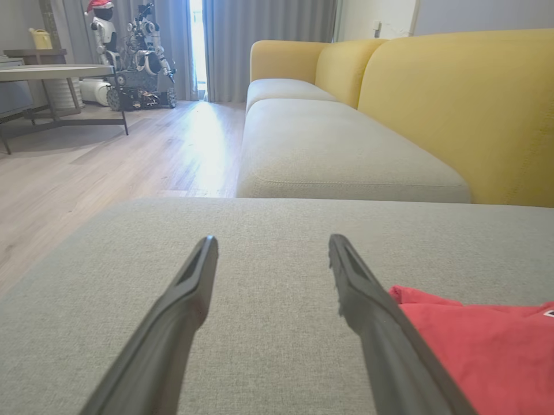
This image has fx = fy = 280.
Point x=412, y=264 and the pale wooden floor located at x=179, y=144 are 189.4 cm apart.
Point x=364, y=111 and point x=73, y=217 are 142.7 cm apart.
Point x=386, y=54 and point x=438, y=320 are 139.8 cm apart.
Point x=256, y=106 and point x=304, y=320 are 130.8 cm apart.
The camera depth at the pale wooden floor located at x=179, y=144 is 194.5 cm.
